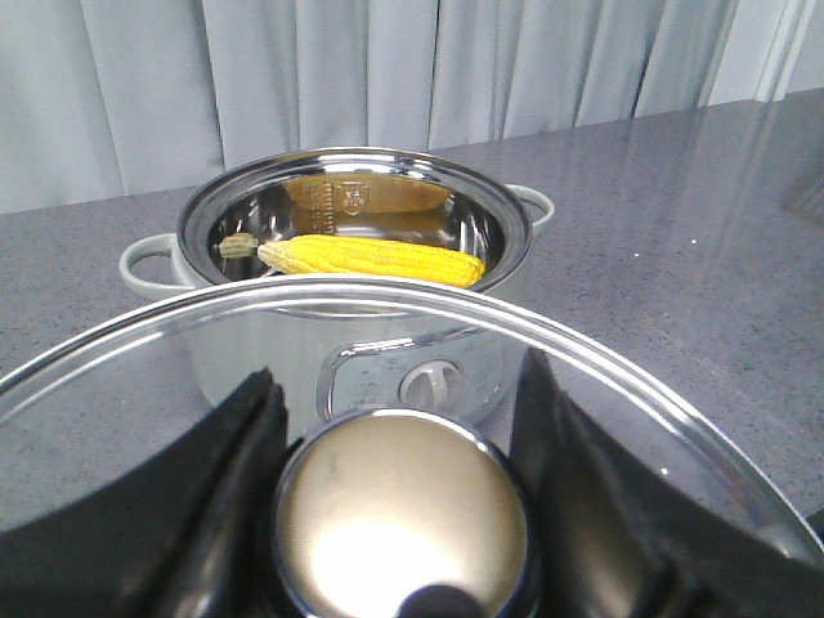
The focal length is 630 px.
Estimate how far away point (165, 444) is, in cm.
42.1
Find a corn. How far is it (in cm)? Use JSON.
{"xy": [374, 262], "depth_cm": 45.8}
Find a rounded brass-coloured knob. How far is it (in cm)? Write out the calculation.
Position in the image: (403, 509)
Edge pixels: (274, 513), (529, 513)
Span in the image = 529 - 274 = 255 px
Actual span: about 3.7 cm
Distance from the camera = focal length * actual span / span in the image = 630 * 3.7 / 255 = 9.1 cm
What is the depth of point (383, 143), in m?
0.856
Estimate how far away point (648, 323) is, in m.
0.564
